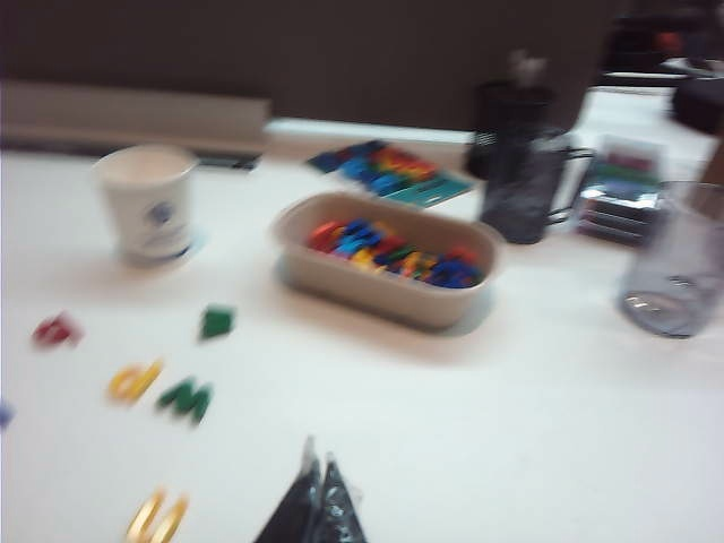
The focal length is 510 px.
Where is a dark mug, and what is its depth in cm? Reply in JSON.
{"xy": [526, 172], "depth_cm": 46.8}
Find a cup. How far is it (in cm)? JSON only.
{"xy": [152, 187], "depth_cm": 38.8}
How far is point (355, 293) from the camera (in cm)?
40.0
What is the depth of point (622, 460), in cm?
30.8
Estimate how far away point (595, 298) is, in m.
0.443
